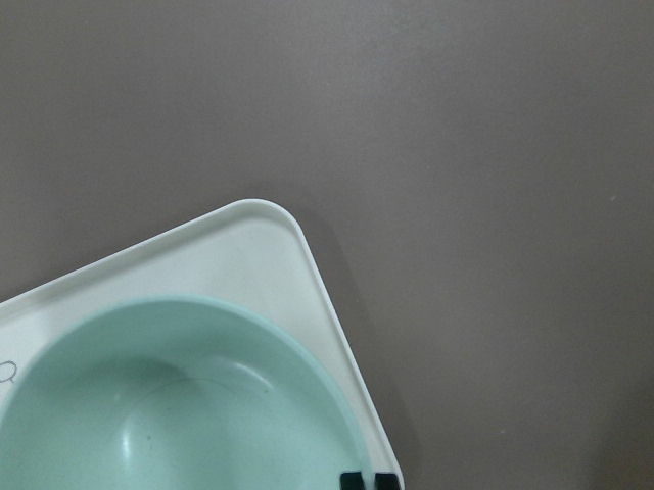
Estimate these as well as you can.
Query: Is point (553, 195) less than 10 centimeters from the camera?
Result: Nope
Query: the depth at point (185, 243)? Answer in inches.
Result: 12.0 inches
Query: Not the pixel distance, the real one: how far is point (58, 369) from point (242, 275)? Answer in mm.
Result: 120 millimeters
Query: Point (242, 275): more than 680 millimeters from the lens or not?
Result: Nope
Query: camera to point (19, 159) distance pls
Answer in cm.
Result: 32.3 centimeters
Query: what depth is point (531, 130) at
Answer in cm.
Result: 29.0 centimeters
